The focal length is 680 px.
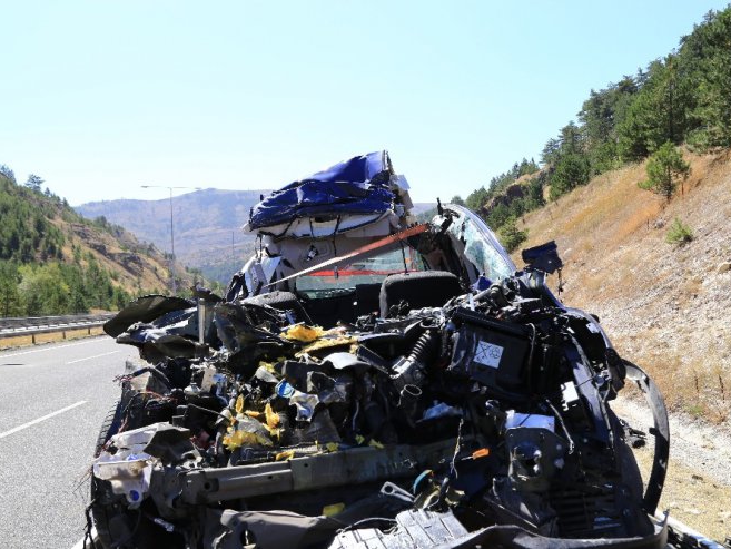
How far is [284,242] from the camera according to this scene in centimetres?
762

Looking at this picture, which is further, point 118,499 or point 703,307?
point 703,307

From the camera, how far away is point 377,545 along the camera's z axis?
289 cm

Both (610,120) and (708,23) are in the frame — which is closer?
(708,23)

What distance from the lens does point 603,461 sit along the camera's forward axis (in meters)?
3.37

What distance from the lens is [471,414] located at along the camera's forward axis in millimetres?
3809

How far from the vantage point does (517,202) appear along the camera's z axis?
58.6 meters

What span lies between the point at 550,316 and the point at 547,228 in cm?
4006

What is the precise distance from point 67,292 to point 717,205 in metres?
63.9

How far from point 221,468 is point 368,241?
176 inches

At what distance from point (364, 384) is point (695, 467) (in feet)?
17.0

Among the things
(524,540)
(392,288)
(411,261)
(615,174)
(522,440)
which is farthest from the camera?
(615,174)

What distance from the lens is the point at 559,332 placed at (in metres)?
4.08

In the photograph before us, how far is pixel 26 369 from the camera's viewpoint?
53.8 ft

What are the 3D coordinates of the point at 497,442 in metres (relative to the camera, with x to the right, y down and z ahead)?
(0.71, 0.89, 3.61)

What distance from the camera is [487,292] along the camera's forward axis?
4419 mm

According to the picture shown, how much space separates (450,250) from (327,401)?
144 inches

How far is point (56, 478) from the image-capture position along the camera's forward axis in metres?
6.46

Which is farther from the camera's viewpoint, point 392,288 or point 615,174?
point 615,174

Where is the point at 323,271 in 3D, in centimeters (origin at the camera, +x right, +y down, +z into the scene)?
(-44, -3, 709)

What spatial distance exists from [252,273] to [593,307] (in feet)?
47.8

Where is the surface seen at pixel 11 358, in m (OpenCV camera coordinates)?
(-10.36, 2.44, 19.99)

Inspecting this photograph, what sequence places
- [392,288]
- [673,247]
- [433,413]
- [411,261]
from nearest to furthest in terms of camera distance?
[433,413]
[392,288]
[411,261]
[673,247]
